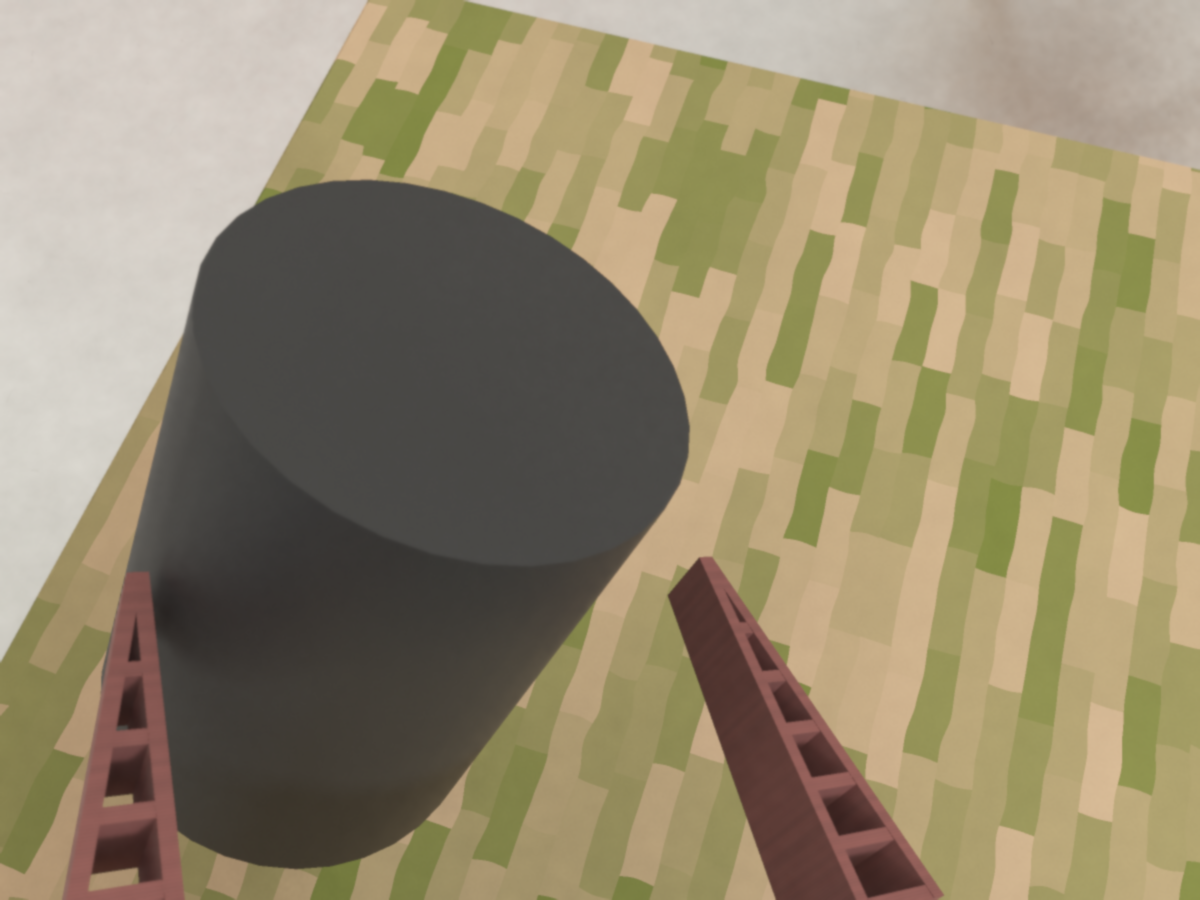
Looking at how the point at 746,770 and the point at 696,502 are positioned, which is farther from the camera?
the point at 696,502

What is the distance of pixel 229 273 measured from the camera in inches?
6.35

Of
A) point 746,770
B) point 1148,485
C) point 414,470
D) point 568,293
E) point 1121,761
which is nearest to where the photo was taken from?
point 414,470

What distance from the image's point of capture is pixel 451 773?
0.210 m

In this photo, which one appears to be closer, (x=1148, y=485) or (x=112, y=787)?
(x=112, y=787)

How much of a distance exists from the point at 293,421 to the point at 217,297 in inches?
0.91

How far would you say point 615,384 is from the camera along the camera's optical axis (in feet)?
0.596

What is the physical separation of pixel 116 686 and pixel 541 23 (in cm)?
31.7

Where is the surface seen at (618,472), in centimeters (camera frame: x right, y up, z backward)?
(0.3, -0.3, -16.9)

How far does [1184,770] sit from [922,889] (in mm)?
140

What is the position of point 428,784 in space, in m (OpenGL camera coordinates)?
(-0.031, -0.060, -0.205)

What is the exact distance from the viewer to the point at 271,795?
0.194 meters

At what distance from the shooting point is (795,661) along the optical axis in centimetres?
31.0

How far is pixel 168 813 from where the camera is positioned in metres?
0.153

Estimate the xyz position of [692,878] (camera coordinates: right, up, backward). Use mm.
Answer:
(23, -108, -287)

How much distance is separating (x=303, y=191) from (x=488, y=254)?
0.102ft

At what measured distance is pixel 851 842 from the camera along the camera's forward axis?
197 mm

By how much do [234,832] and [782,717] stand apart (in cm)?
10.1

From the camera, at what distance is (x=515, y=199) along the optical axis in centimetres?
37.9

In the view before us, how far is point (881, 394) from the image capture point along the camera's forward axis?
34.5cm

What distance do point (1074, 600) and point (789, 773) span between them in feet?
0.493

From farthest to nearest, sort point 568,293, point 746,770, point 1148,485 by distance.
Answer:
point 1148,485, point 746,770, point 568,293
